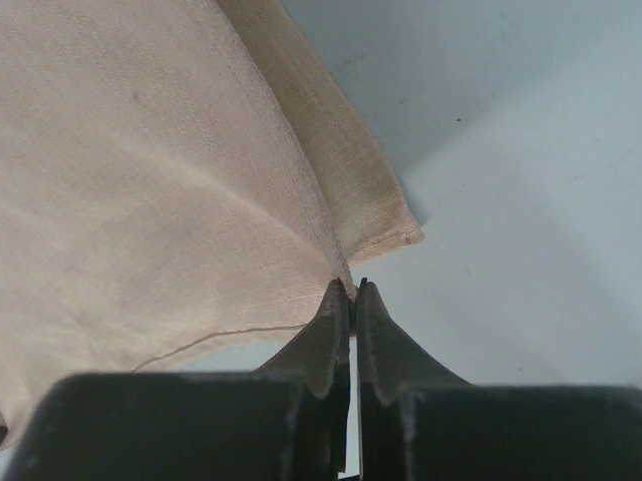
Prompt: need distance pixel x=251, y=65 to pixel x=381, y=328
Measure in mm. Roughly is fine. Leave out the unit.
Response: 98

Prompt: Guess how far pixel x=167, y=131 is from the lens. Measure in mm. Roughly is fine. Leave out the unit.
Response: 174

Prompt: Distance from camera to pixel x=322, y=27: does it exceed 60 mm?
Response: yes

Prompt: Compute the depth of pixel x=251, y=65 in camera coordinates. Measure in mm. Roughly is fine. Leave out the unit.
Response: 146

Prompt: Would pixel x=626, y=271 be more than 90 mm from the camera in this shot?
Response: yes

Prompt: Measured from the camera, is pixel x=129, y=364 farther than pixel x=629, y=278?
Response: yes

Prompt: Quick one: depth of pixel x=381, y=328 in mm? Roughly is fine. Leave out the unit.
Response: 100

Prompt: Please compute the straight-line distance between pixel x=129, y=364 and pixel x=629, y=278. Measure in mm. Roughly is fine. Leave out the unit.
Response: 298

